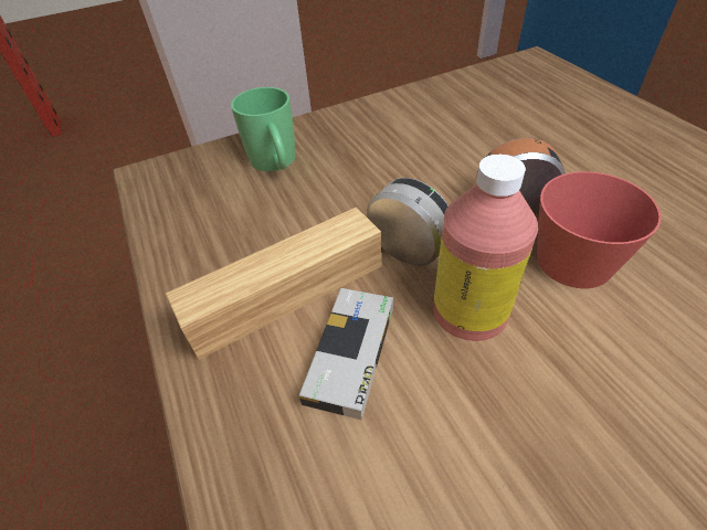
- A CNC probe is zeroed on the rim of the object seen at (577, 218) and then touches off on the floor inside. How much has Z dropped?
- 7.1 cm
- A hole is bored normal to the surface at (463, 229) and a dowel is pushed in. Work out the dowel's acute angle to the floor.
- 34°
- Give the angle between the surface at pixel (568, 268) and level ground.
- 79°
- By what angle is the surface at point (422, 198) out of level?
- 20°
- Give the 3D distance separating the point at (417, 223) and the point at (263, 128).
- 24.1 cm
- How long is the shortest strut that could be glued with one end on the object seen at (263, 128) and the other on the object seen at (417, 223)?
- 13.7 cm
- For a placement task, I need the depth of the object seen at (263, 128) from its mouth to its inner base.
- 7.4 cm
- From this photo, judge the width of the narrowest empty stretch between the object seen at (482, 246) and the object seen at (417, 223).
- 1.3 cm
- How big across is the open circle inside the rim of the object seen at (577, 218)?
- 9.5 cm
